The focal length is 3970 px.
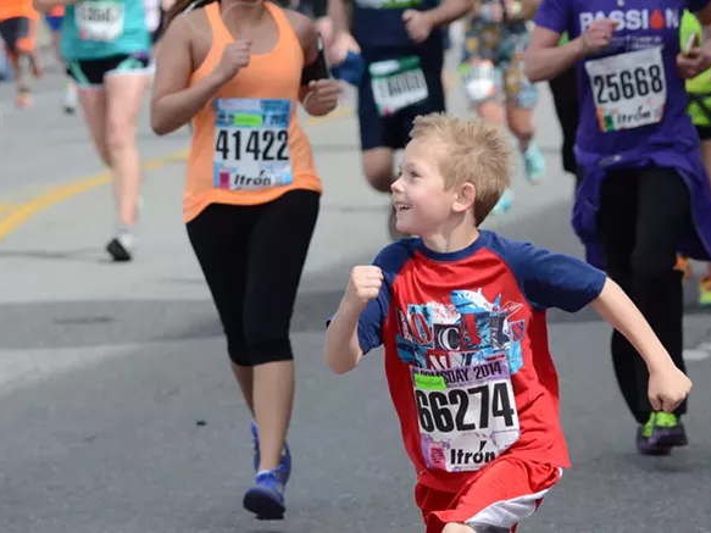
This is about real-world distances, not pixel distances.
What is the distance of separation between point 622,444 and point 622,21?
1470mm

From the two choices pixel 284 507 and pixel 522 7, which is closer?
pixel 284 507

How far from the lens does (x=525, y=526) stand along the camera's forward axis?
11.4 metres

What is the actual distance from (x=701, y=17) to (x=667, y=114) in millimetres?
416

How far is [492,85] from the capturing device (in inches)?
987

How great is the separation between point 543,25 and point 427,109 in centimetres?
619

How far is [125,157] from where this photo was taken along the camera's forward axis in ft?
70.7

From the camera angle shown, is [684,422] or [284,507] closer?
[284,507]

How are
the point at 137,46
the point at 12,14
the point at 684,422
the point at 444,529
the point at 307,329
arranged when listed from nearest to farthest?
the point at 444,529 < the point at 684,422 < the point at 307,329 < the point at 137,46 < the point at 12,14

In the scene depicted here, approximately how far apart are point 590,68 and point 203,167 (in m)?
1.70

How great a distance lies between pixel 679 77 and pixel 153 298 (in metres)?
7.19

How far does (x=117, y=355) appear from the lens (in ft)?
55.4

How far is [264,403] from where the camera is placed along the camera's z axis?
453 inches

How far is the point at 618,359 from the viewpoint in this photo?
1311 cm

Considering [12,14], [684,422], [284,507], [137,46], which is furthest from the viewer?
[12,14]

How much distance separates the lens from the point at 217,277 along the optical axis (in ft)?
38.7

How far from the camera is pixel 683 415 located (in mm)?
13853

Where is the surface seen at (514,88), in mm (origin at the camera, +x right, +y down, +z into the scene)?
(1024, -1150, 25658)

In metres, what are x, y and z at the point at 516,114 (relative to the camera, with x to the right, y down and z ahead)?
(1.04, -0.98, 25.59)

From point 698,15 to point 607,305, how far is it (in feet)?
15.5

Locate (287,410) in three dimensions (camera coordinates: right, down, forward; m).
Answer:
(-0.20, 0.42, 11.52)

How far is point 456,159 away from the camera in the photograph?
27.8ft

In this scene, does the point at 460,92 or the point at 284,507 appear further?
the point at 460,92
